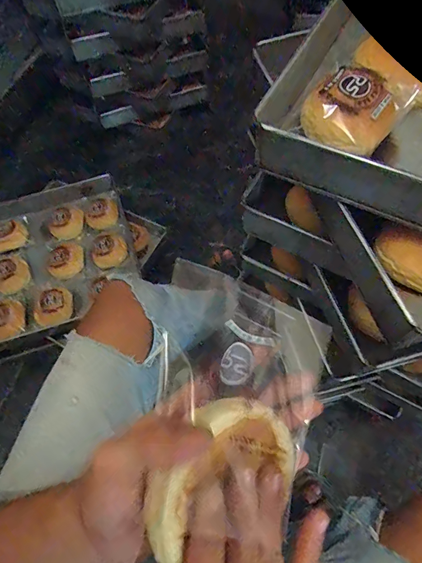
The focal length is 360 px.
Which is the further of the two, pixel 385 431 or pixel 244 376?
pixel 385 431

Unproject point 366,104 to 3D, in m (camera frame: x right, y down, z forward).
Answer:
(0.147, -0.168, 0.342)

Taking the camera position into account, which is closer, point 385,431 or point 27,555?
point 27,555

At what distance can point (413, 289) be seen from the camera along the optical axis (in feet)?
1.173

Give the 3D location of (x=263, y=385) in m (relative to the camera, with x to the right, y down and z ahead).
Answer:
(0.040, 0.079, 0.274)

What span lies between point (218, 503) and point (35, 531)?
132mm

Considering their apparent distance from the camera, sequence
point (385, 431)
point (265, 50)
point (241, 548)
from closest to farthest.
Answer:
point (241, 548), point (265, 50), point (385, 431)

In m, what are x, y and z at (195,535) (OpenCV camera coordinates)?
(-0.008, 0.130, 0.184)

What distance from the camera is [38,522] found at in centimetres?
23.1

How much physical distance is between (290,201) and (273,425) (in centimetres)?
31.9

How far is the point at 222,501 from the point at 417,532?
0.364 m

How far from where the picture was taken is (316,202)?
469 mm

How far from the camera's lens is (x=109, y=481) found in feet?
0.622

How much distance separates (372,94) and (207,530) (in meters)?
0.378

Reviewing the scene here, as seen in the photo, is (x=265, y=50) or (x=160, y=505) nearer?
(x=160, y=505)

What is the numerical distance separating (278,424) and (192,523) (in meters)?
0.073

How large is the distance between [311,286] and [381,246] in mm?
162

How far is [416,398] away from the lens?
68.0cm

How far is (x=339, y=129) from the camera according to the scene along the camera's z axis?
34.3cm

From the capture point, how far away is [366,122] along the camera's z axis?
342 millimetres

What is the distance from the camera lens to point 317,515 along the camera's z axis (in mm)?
216

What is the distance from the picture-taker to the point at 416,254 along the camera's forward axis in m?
0.350

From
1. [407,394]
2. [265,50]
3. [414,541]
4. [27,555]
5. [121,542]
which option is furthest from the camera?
[407,394]
